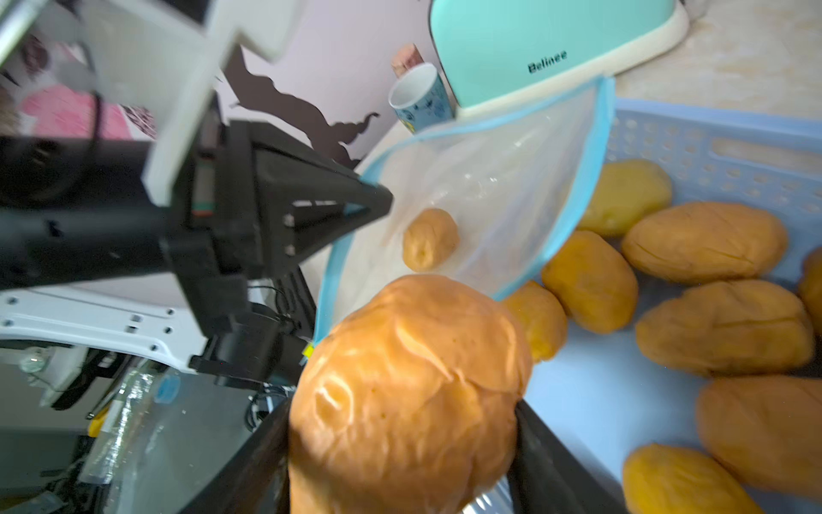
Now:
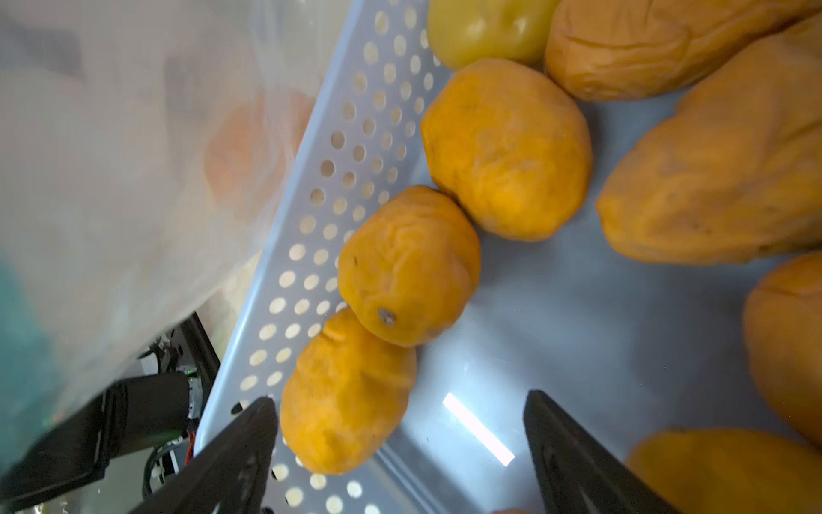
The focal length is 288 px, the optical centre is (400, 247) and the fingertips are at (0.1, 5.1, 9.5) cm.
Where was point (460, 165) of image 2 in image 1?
[567, 282]
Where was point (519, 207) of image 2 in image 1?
[595, 314]
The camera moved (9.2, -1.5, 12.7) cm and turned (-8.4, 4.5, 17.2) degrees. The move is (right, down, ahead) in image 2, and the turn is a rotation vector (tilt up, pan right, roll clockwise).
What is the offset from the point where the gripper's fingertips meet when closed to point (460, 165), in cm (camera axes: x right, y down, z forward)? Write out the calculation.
Same point in image 1: (567, 282)
Lens distortion: small
With the camera's turn undone = (567, 282) rotated by (8.4, -4.5, -17.2) degrees = (536, 194)
Shift in x = 536 − 460 = 76 px
Pixels from centre = 536 − 400 = 136 px
Depth = (focal length × move right − pixels from centre × move ahead) ÷ shift = (288 × 9.2 − 136 × 12.7) ÷ 76 = (2649.6 − 1727.2) ÷ 76 = 922.4 ÷ 76 = 12.1 cm
Right of the camera ≈ 2.5 cm
Down from the camera ≈ -3.2 cm
Offset = (right, down, depth) − fingertips = (2.5, -3.2, 12.1) − (0.1, 5.1, 9.5) = (2.4, -8.3, 2.6) cm
Between the fingers? no
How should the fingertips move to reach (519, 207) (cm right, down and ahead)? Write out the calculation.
Same point in image 1: (595, 314)
Lens distortion: small
With the camera's turn undone = (595, 314) rotated by (8.4, -4.5, -17.2) degrees = (567, 216)
Shift in x = 567 − 519 = 48 px
Pixels from centre = 567 − 400 = 167 px
Depth = (focal length × move right − pixels from centre × move ahead) ÷ shift = (288 × 9.2 − 167 × 12.7) ÷ 48 = (2649.6 − 2120.9) ÷ 48 = 528.7 ÷ 48 = 11.0 cm
Right of the camera = (x − centre x) × depth ÷ focal length = (519 − 400) × 11.0 ÷ 288 = 4.5 cm
Down from the camera = (y − centre y) × depth ÷ focal length = (207 − 247) × 11.0 ÷ 288 = -1.5 cm
Offset = (right, down, depth) − fingertips = (4.5, -1.5, 11.0) − (0.1, 5.1, 9.5) = (4.4, -6.6, 1.5) cm
Between the fingers? no
